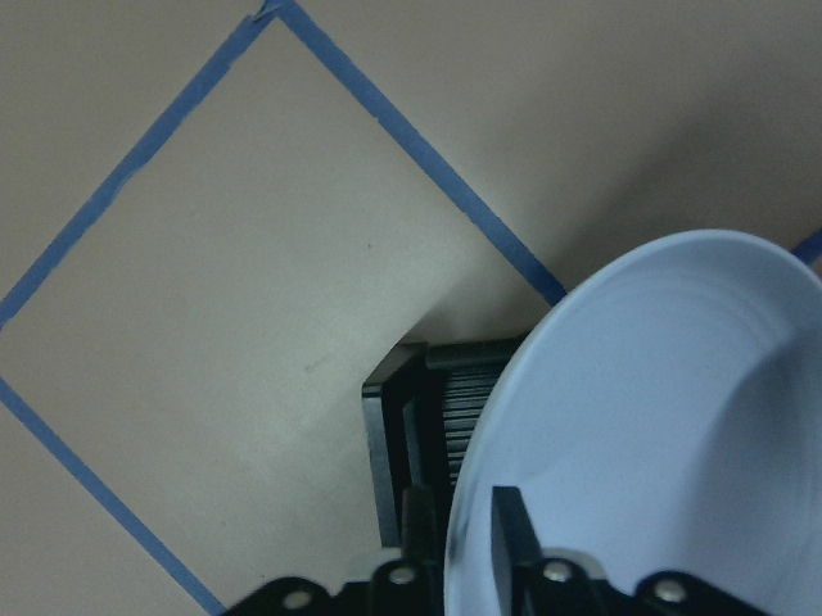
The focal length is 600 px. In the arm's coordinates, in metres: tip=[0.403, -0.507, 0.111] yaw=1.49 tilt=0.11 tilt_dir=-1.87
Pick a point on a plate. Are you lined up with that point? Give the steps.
Plate: at (651, 420)
Going straight down, the gripper lands at: (470, 425)
Offset right in the image ≈ 0.067 m
Offset up in the image ≈ 0.010 m
Image right, in the arm's axes = (cos(yaw), sin(yaw)) = (cos(1.49), sin(1.49)) = (0.081, 0.997)
Image up, in the arm's axes = (-sin(yaw), cos(yaw)) = (-0.997, 0.081)
Move = offset right * image right + offset up * image up = 0.067 * (0.081, 0.997) + 0.010 * (-0.997, 0.081) = (-0.005, 0.068) m
Target = tip + move = (0.403, -0.507) + (-0.005, 0.068) = (0.398, -0.439) m
Distance to move = sqrt((-0.005)^2 + 0.068^2) = 0.068 m
Lined up (within 0.02 m)? 0.068 >= 0.02, so no
